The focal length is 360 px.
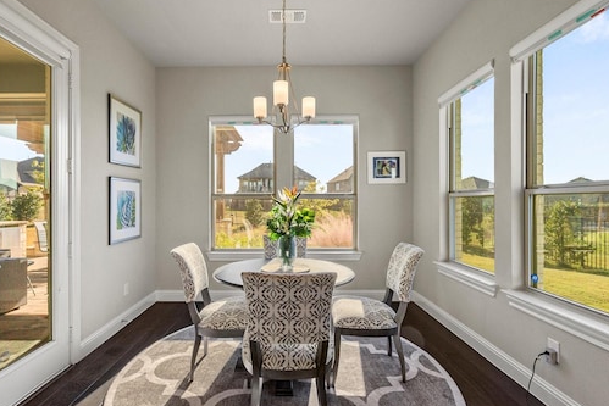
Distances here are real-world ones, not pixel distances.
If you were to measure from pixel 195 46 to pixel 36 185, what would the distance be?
232cm

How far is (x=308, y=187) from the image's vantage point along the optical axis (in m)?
4.63

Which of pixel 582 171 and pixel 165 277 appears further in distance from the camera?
pixel 165 277

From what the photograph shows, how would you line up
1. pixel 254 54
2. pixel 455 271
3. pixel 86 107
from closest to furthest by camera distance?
pixel 86 107, pixel 455 271, pixel 254 54

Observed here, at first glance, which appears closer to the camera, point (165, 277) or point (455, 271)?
point (455, 271)

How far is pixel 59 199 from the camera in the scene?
2548 mm

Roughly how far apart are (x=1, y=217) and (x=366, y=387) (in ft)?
8.28

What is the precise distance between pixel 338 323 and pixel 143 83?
11.3 ft

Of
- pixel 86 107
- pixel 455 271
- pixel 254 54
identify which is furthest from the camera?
pixel 254 54

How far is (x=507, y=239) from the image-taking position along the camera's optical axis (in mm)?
2769

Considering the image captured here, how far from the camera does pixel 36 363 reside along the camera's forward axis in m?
2.29

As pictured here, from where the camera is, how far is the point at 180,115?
4.49 metres

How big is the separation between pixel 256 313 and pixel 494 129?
7.66ft

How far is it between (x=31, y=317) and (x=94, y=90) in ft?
6.19

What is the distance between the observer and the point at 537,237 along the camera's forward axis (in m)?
2.62

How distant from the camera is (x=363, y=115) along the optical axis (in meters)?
4.60

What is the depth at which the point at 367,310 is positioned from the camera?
261cm

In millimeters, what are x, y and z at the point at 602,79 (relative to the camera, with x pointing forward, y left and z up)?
(2115, -1631, 679)

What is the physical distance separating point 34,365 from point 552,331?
3.28 meters

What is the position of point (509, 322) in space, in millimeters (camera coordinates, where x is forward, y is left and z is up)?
(2709, -1459, -857)

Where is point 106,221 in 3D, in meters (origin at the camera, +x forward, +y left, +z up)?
(3.23, 1.82, -0.17)

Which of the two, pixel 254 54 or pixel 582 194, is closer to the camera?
pixel 582 194

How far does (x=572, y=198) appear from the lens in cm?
233
